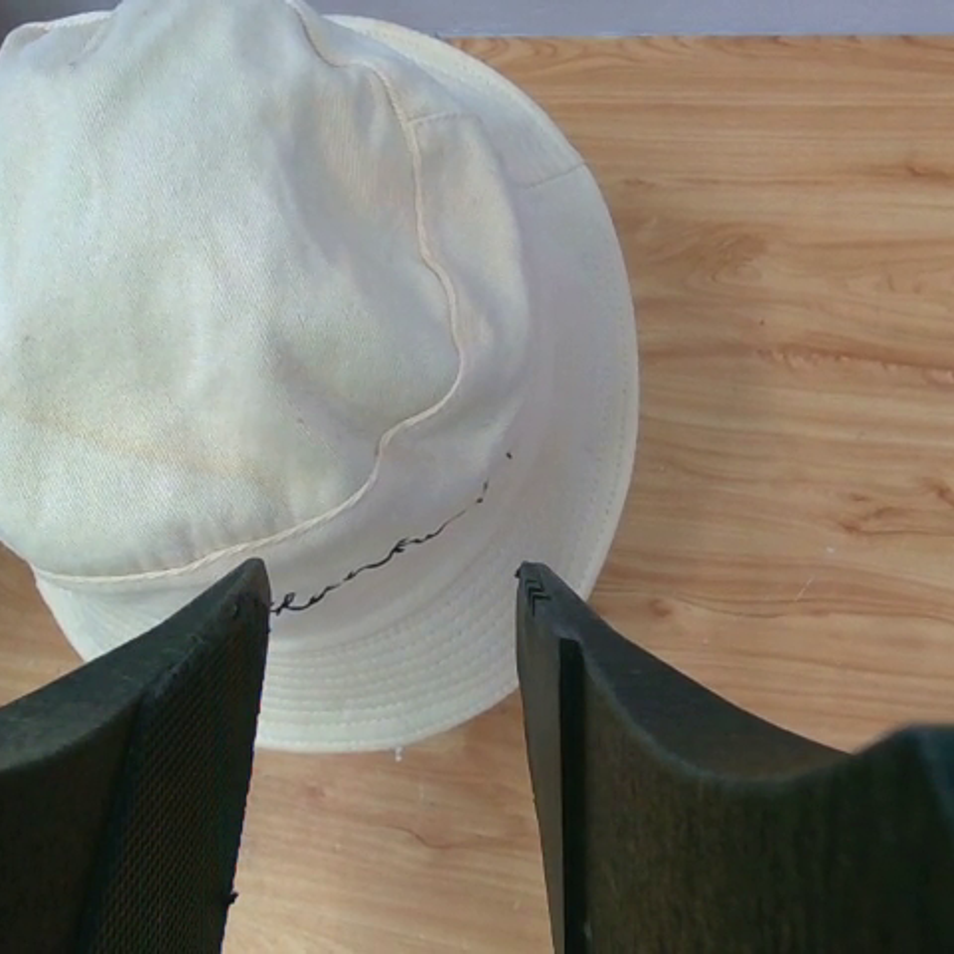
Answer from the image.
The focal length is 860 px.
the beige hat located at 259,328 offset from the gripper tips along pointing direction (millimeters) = 55
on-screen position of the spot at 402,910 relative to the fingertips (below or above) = below
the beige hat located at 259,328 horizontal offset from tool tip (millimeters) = left by 29
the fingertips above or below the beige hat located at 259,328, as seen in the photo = below
